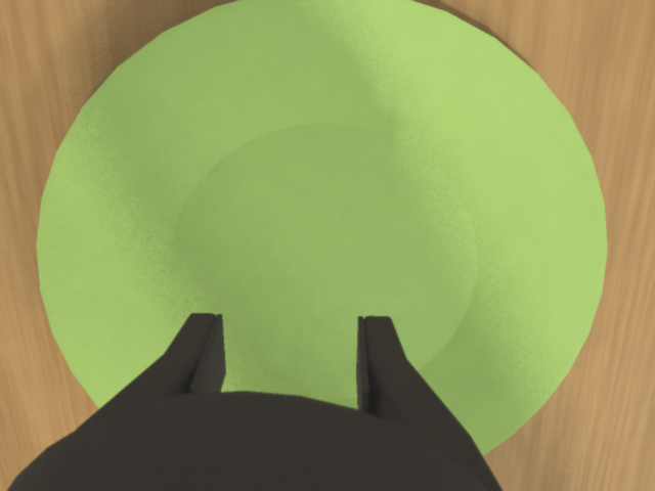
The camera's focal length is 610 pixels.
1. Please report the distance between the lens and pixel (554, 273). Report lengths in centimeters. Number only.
27.7
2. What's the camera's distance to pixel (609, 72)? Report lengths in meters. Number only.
0.256
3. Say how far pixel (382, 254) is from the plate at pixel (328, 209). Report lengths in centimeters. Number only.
3.3
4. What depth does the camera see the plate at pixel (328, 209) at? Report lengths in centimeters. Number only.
27.2
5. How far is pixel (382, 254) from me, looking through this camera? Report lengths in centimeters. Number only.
28.2
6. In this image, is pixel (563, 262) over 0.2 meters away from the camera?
yep
